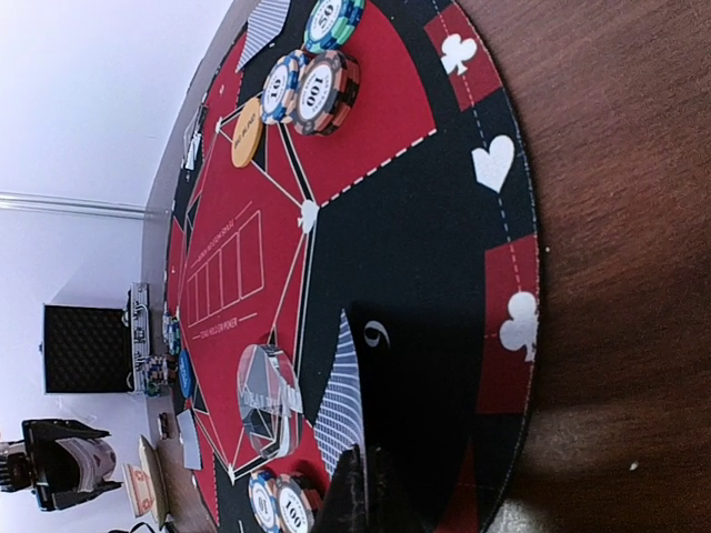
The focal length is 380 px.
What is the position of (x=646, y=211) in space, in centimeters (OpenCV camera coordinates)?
(6.0, -1.1, 6.3)

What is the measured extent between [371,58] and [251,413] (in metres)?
0.18

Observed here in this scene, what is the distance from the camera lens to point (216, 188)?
29.0cm

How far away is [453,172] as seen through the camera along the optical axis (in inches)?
4.09

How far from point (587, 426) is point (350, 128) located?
131mm

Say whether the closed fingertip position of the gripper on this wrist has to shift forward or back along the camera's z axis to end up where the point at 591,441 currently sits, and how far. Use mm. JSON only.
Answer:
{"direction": "back", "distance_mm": 24}

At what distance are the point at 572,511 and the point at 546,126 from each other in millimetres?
95

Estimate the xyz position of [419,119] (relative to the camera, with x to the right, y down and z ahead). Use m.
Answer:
(0.019, -0.047, 0.115)

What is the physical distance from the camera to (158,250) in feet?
1.81

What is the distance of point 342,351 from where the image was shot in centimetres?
13.6

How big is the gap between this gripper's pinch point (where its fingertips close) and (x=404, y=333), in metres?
0.04

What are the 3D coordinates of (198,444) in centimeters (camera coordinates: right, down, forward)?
(-15.6, 17.3, 31.0)

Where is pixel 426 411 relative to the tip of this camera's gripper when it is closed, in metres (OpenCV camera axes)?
(0.018, -0.011, 0.013)

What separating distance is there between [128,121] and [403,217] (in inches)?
26.49

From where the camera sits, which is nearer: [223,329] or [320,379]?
[320,379]

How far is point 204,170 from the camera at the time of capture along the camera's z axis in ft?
1.08

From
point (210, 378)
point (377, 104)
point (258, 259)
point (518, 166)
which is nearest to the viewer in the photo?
point (518, 166)

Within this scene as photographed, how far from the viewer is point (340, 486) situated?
0.07m

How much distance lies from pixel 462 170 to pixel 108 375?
2.921ft

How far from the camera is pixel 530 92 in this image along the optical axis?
3.38 inches

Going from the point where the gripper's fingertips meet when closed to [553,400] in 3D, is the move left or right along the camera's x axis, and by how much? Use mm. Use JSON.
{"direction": "right", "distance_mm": 44}

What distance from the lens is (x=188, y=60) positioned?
47.6cm

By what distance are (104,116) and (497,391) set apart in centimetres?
72.9

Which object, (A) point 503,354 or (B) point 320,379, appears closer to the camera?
(A) point 503,354

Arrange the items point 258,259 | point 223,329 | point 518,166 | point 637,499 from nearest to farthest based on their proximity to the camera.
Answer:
point 637,499
point 518,166
point 258,259
point 223,329

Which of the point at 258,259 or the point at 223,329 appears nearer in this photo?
the point at 258,259

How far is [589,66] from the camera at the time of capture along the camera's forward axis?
0.236 ft
